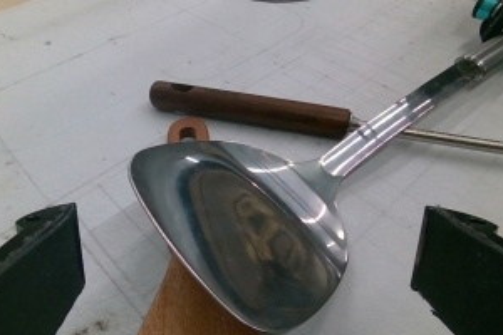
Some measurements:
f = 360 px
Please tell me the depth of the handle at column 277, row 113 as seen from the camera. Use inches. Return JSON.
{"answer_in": 8.6}
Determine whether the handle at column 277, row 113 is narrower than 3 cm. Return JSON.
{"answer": true}
